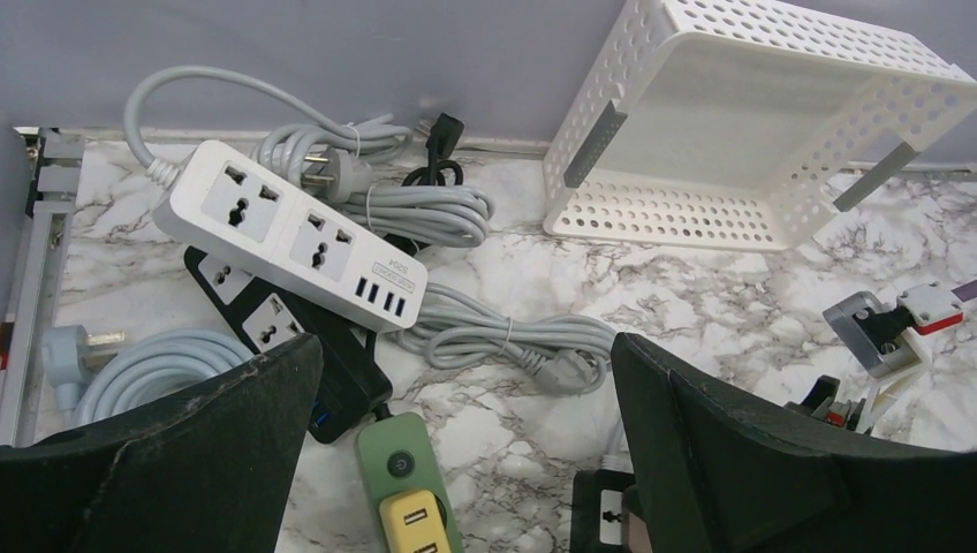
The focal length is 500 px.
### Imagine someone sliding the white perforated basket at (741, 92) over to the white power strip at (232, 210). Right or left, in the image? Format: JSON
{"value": "left"}

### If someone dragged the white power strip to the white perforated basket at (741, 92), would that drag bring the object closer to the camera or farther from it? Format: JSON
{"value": "farther"}

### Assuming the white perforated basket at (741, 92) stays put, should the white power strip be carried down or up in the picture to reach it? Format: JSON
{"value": "up"}

